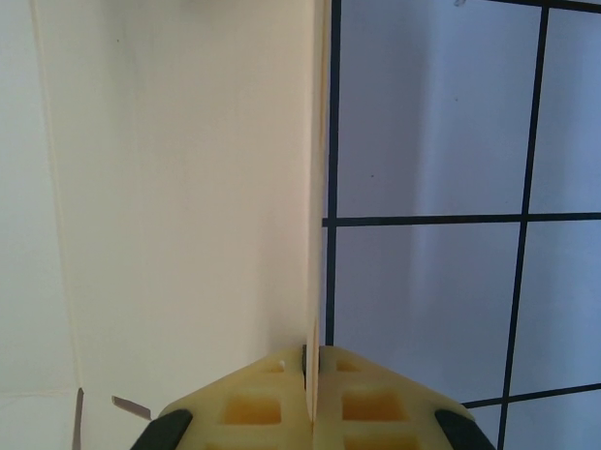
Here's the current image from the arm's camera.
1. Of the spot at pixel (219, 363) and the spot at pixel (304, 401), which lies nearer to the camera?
spot at pixel (304, 401)
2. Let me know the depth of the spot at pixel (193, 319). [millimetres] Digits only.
153
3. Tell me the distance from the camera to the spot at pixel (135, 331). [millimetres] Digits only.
156
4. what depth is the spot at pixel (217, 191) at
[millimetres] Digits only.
145
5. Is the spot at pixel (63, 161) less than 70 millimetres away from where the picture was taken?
No.
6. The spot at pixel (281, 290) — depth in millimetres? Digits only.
151
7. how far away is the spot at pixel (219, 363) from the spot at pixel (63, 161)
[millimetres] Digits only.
100
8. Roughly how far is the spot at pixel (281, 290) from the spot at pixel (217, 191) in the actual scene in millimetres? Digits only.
46
